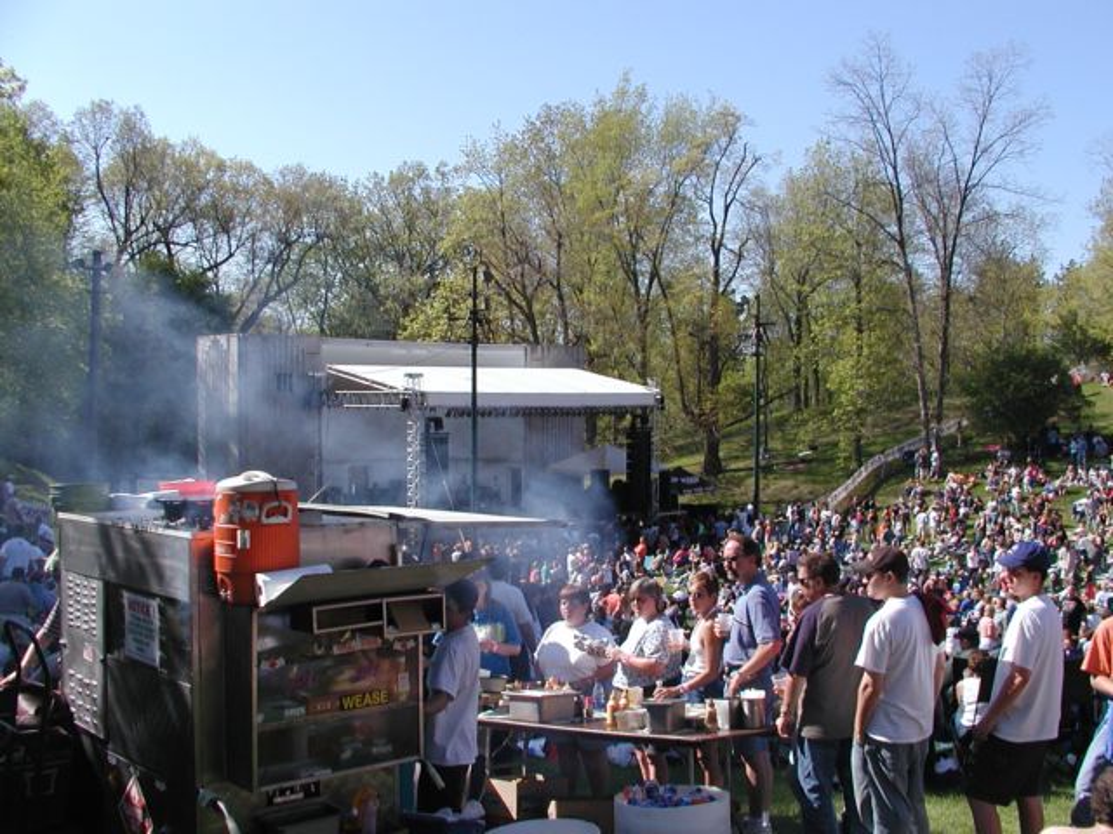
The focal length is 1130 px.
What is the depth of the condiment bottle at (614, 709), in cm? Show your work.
Opposite edges: (614, 689), (611, 728)
Actual size ~ 18.9 cm
Size in the image = sqrt((614 - 611)**2 + (728 - 689)**2) = 39 px
Depth = focal length * actual size / size in the image = 1130 * 18.9 / 39 = 547.6 cm
